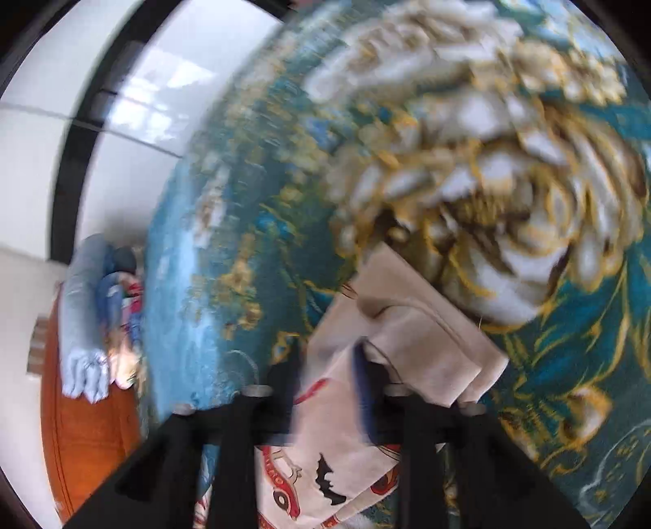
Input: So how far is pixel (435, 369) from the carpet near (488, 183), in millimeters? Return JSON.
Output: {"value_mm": 117}
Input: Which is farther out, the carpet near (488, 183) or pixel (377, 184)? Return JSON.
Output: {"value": "pixel (377, 184)"}
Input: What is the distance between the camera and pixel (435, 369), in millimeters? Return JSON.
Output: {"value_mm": 105}
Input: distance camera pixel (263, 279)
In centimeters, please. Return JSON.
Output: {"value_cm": 27.4}
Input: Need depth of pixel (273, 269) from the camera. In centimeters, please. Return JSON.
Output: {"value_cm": 26.4}
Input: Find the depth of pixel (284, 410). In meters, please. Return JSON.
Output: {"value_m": 0.076}
